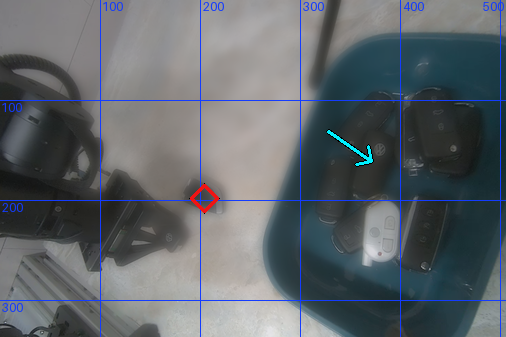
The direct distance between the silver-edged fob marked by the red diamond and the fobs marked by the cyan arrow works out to 22.9 cm.
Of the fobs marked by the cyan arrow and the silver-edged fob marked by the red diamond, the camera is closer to the fobs.
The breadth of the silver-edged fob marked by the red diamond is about 4.4 cm.
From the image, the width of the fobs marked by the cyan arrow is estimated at 3.4 cm.
